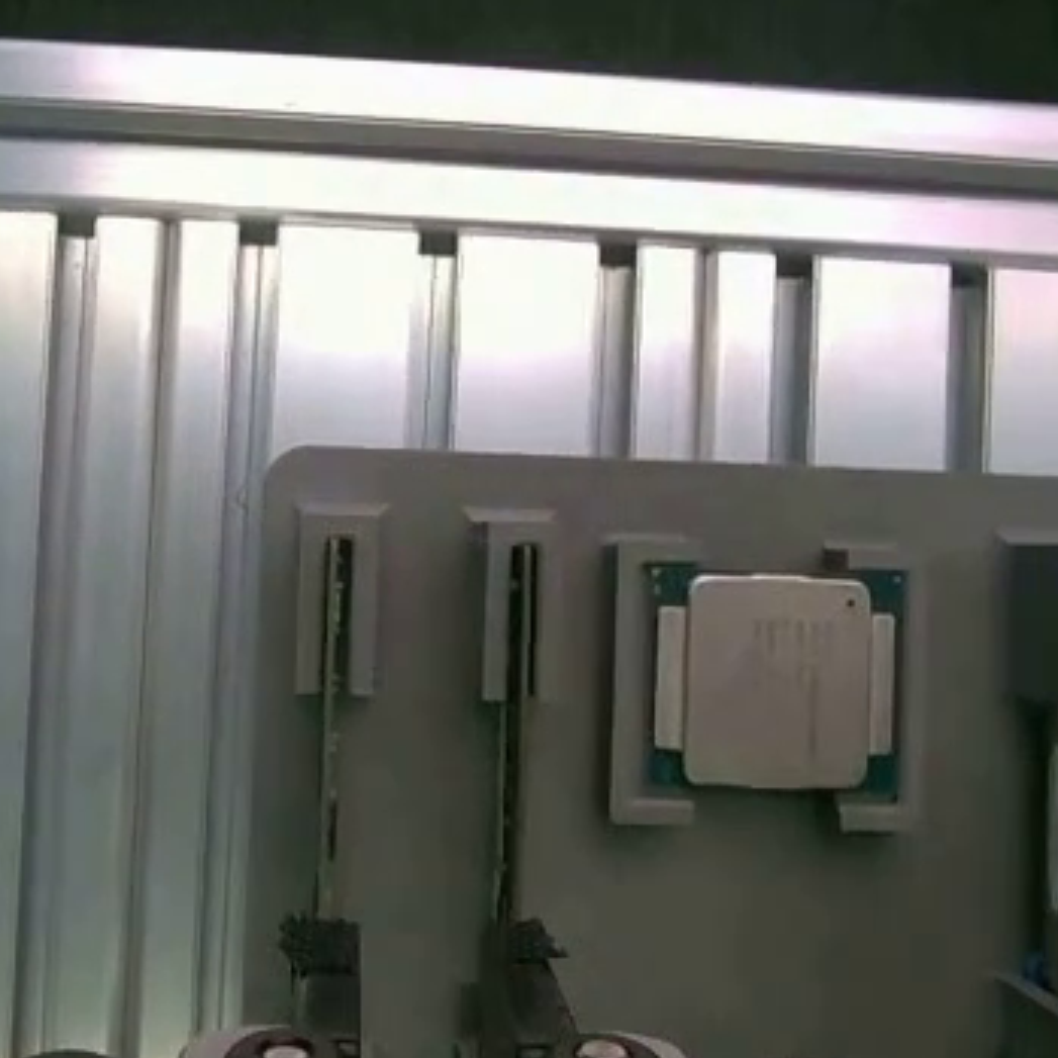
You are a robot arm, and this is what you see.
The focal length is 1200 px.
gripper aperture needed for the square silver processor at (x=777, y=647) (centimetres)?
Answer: The square silver processor at (x=777, y=647) measures 3.7cm across.
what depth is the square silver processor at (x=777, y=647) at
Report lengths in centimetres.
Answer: The square silver processor at (x=777, y=647) appears at a camera distance of 24.1cm.
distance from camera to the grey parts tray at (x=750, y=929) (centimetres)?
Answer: Looking through the camera, the grey parts tray at (x=750, y=929) is about 25.2cm away.
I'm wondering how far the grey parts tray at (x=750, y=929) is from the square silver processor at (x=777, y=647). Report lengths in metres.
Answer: The square silver processor at (x=777, y=647) and the grey parts tray at (x=750, y=929) are 0.062m apart.
